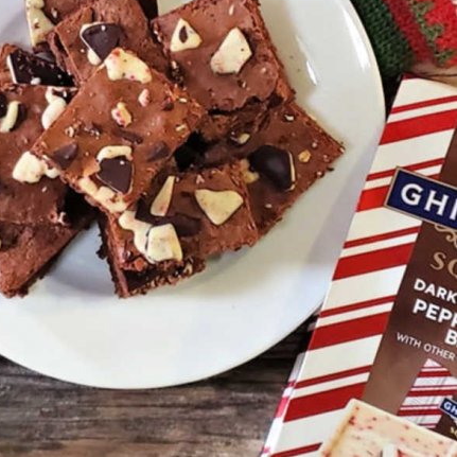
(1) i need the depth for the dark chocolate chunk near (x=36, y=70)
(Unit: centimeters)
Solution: 64.1 centimeters
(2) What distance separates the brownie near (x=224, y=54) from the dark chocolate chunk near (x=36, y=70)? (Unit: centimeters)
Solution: 8.0 centimeters
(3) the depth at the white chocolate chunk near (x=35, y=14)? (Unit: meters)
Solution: 0.636 meters
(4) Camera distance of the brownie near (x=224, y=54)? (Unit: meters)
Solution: 0.623 meters
